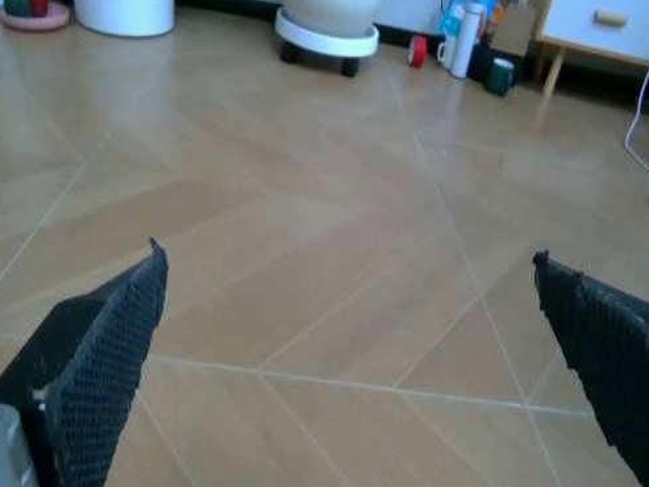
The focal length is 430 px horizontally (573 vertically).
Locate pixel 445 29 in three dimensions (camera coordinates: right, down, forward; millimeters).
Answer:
(522, -691, 1869)

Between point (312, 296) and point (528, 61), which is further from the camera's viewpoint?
point (528, 61)

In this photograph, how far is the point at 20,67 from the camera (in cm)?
116.0

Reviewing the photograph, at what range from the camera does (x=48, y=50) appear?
1.283 meters

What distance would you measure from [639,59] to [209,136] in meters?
1.748

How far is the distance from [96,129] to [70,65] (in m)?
0.366

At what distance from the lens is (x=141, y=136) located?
3.313ft

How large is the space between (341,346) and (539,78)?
1789mm

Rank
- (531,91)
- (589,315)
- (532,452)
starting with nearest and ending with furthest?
(589,315) < (532,452) < (531,91)

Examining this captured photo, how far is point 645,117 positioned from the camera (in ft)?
6.224

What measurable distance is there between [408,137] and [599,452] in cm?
83.5

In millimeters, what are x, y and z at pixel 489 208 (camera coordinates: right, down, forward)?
(410, -65, 1079)

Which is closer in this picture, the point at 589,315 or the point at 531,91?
the point at 589,315

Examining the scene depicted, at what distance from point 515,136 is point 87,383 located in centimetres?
157.2

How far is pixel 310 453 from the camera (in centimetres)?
53.7

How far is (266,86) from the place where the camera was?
54.48 inches

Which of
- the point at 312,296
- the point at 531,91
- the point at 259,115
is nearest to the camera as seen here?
the point at 312,296

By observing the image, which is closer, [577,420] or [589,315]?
[589,315]

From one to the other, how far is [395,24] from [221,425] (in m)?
1.806

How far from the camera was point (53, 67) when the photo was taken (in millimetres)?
1199

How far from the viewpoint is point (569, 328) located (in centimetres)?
11.5

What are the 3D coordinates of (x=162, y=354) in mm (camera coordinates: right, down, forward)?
(-231, 119, 591)

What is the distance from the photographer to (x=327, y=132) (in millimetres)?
1216
